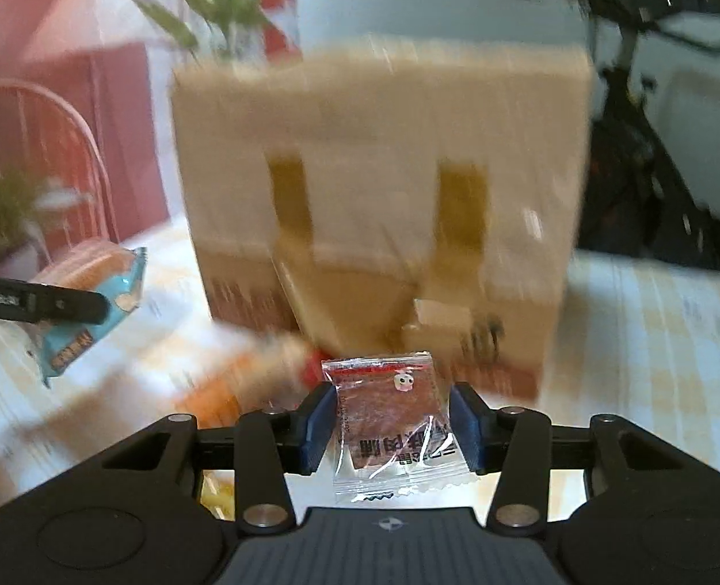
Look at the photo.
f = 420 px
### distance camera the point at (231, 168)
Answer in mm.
282 mm

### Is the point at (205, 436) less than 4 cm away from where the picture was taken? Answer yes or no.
No

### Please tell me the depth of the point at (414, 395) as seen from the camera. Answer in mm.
147 mm

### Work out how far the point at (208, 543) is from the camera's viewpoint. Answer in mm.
49 mm

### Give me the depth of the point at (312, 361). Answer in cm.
29.6 cm

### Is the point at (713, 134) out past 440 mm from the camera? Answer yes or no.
Yes

